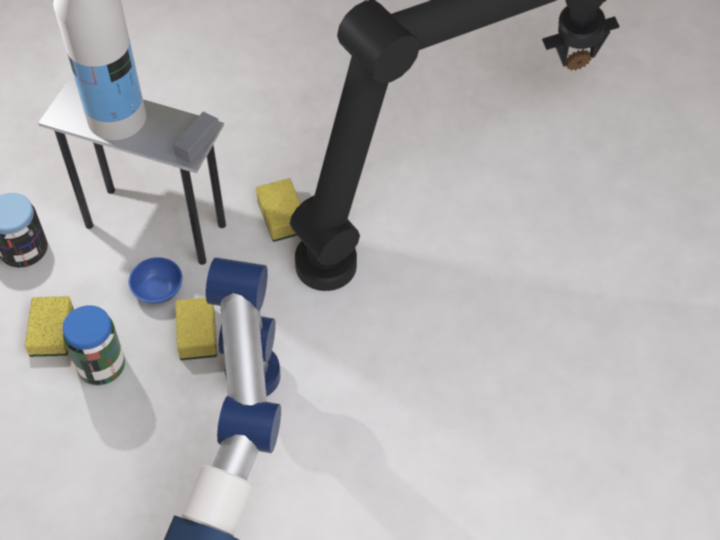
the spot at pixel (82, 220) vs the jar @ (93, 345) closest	jar @ (93, 345)
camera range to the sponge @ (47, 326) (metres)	1.82
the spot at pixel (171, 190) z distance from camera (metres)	2.01
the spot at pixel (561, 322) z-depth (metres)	1.86
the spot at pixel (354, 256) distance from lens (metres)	1.89
